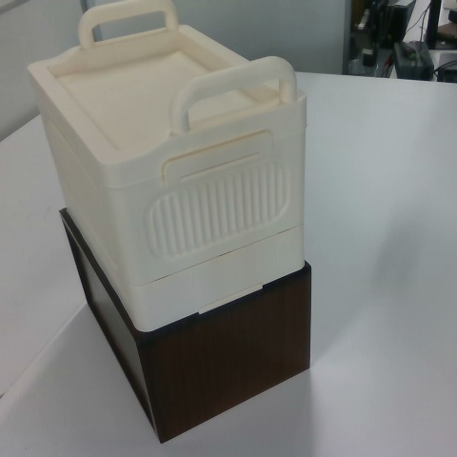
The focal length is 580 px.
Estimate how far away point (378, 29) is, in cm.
101.8
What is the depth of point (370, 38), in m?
1.011
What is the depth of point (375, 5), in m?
0.986
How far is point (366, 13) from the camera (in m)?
0.993
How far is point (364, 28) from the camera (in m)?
0.987
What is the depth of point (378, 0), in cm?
97.3
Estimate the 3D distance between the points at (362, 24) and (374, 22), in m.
0.029
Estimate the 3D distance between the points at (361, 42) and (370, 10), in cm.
6.2
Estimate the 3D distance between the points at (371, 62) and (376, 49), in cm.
2.3
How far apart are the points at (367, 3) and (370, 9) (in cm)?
1.3
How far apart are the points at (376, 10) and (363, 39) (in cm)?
5.0
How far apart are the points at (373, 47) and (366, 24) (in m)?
0.063
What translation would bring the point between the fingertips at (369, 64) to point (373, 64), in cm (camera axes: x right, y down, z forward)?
0.4, 0.4, -1.4
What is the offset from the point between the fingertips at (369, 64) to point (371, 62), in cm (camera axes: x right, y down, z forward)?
0.0, 0.1, -1.5
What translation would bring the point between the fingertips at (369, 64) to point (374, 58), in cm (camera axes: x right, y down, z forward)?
0.4, -0.5, -2.0
